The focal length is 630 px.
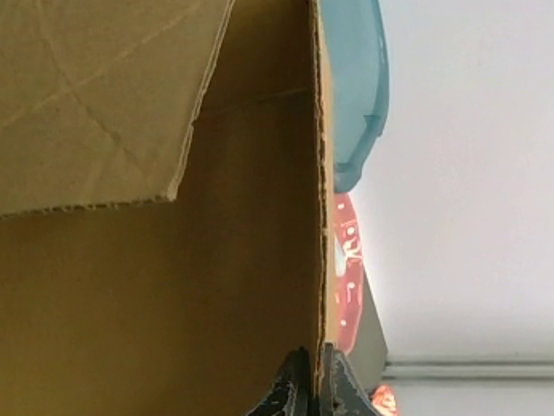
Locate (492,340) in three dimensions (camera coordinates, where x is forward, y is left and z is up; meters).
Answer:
(0.799, -0.285, -0.174)

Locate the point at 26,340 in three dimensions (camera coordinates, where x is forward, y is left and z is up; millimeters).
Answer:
(191, 75, -40)

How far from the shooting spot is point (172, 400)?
176mm

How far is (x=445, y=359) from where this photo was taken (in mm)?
838

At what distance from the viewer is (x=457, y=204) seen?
71.2cm

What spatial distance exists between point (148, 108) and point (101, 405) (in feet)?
0.342

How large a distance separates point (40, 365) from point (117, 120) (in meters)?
0.106

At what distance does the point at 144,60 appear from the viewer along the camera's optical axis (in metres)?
0.121

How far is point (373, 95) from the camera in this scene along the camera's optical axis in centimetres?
59.4

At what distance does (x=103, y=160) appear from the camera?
107 mm

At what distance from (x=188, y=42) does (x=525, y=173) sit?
2.016 ft

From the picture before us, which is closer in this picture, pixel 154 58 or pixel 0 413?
pixel 154 58

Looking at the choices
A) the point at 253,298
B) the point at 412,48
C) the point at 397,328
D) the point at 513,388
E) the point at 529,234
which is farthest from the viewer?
the point at 397,328

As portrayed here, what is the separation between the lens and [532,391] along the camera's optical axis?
0.764 metres

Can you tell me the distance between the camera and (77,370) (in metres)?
0.185

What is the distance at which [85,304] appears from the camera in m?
0.189

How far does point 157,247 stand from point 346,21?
46.4 cm

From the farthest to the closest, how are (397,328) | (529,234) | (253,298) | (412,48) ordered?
(397,328)
(529,234)
(412,48)
(253,298)

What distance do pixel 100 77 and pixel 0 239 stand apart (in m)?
0.102

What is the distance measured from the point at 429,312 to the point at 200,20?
73.6 cm

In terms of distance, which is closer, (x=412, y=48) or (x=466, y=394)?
(x=412, y=48)

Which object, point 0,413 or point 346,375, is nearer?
point 346,375

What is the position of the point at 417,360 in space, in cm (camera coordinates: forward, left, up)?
(85.2, -19.6, -21.4)
